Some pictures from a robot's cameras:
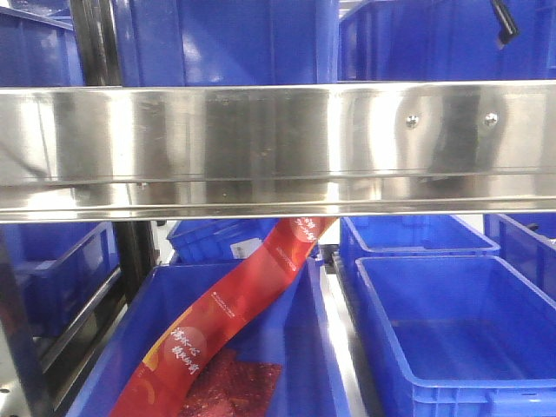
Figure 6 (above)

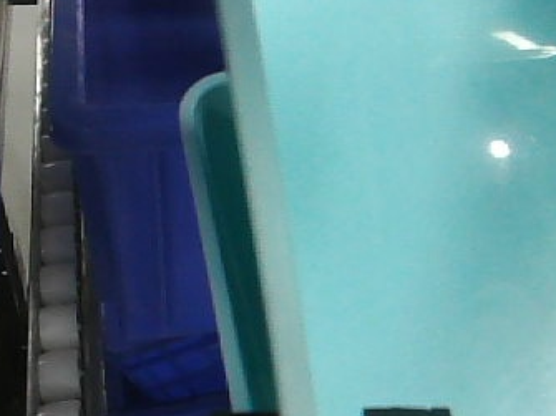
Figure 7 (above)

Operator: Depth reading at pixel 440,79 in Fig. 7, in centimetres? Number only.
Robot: 22.0
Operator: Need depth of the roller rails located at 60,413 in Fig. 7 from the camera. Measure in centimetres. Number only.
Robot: 48.0
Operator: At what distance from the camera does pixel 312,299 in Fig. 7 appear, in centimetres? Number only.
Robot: 20.3
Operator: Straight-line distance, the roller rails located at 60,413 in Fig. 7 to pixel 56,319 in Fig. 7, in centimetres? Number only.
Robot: 7.1
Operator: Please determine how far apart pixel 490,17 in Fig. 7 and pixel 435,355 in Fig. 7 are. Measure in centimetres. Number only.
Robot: 9.4
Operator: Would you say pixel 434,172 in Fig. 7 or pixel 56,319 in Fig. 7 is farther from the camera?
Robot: pixel 56,319 in Fig. 7
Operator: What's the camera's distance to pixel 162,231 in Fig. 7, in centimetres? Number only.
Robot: 47.5
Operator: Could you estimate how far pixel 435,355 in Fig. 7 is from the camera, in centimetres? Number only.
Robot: 20.0
